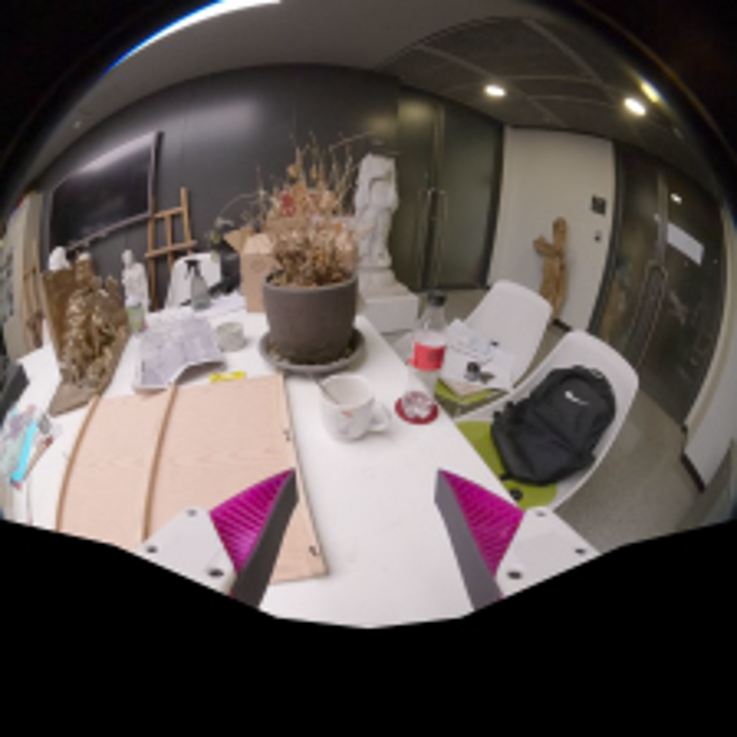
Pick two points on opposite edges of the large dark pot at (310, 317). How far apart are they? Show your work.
Physical size ≈ 19.1 cm
Edges: (266, 316), (352, 320)
Size in the image = √((352 − 266)² + (320 − 316)²) = 86 px
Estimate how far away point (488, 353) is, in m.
1.282
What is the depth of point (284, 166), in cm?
194.8
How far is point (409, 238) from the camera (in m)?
3.065
